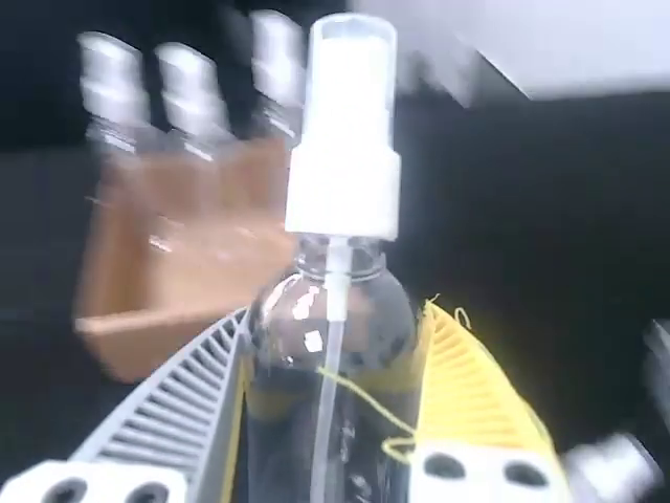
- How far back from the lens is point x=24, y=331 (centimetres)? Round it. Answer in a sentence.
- Point x=24, y=331 appears at a camera distance of 33 centimetres.
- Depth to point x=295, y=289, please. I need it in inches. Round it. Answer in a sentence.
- In camera coordinates, point x=295, y=289 has a depth of 4 inches.
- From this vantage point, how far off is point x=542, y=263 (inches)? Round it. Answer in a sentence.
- The z-distance from the camera to point x=542, y=263 is 15 inches.
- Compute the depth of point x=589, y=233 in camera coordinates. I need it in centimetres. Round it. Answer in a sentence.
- Point x=589, y=233 lies at roughly 41 centimetres from the camera.
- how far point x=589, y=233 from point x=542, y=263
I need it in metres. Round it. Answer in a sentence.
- A string stretched from point x=589, y=233 to point x=542, y=263 would measure 0.06 metres.
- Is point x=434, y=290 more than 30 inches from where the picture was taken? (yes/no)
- No
